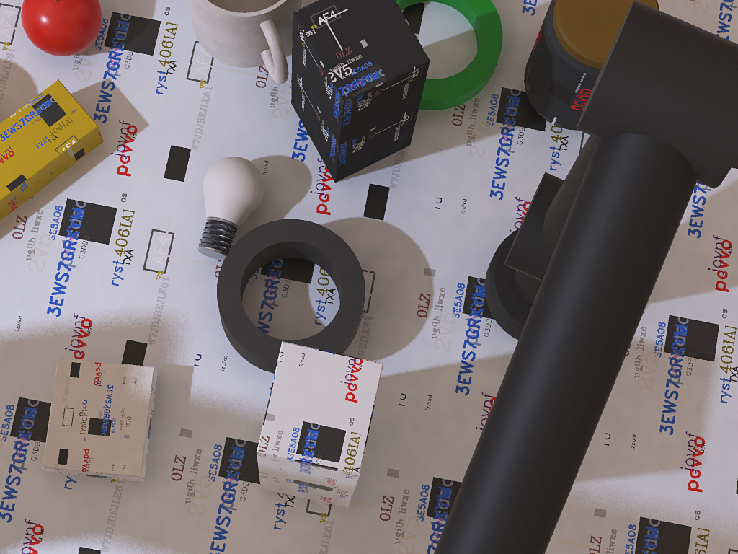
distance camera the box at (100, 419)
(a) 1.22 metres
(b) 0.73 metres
a

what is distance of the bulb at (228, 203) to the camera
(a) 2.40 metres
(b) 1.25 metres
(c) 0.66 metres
b

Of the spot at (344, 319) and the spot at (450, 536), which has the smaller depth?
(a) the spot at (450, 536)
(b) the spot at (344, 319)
a

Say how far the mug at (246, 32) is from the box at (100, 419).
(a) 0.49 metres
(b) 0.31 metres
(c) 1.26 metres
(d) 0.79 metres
b

